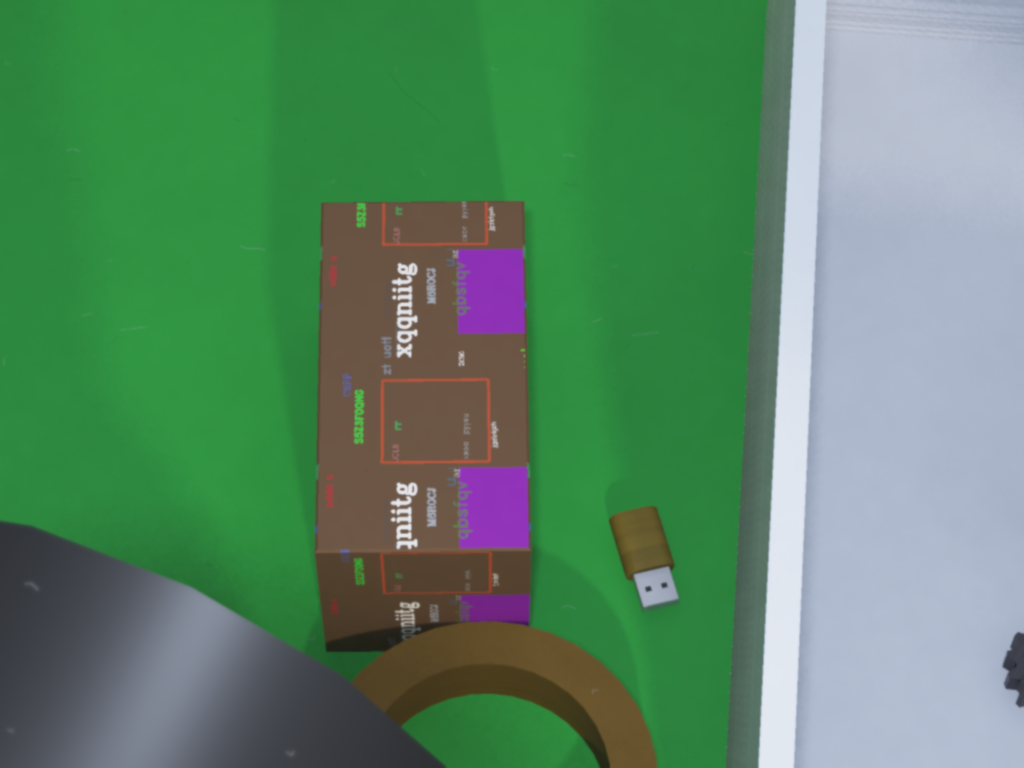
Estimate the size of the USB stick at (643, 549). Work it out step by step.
True size: about 3.4 cm
Endpoints: (631, 510), (661, 607)
Size in pixels = sqrt((661 - 631)^2 + (607 - 510)^2) = 102 px
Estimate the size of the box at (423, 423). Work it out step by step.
True size: about 13.5 cm
Endpoints: (423, 202), (423, 632)
Size in pixels = 632 - 202 = 430 px
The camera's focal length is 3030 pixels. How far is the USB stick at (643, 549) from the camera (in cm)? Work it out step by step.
Depth = focal length * true size / size in pixels = 3030 * 3.4 / 102 = 101.0 cm
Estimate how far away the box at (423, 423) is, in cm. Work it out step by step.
Depth = focal length * true size / size in pixels = 3030 * 13.5 / 430 = 95.1 cm
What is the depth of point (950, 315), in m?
1.02
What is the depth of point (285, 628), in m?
0.97
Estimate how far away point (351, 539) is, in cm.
90.0
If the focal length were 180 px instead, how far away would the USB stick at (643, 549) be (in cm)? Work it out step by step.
Depth = focal length * true size / size in pixels = 180 * 3.4 / 102 = 6.0 cm
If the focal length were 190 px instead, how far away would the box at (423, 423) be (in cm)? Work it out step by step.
Depth = focal length * true size / size in pixels = 190 * 13.5 / 430 = 6.0 cm
